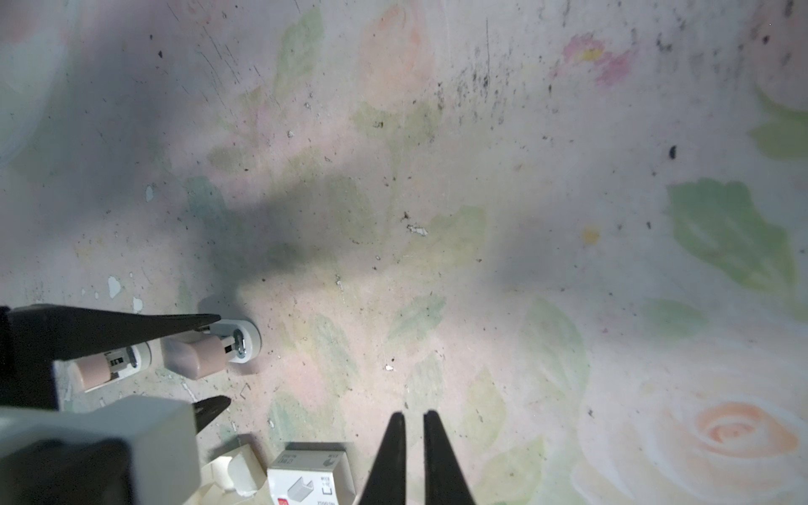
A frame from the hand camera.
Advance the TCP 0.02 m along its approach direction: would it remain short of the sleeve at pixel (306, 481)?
yes
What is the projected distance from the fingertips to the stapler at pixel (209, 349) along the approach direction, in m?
It's 0.077 m.
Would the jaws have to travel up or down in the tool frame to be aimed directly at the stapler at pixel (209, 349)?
The gripper should go down.
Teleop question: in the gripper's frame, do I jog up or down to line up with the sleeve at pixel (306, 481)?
You'd move down.
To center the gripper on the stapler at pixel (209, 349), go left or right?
The answer is left.
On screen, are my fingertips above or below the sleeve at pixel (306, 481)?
The fingertips appear above the sleeve at pixel (306, 481) in the picture.
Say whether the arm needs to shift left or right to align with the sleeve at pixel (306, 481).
Left, as far as I can tell.
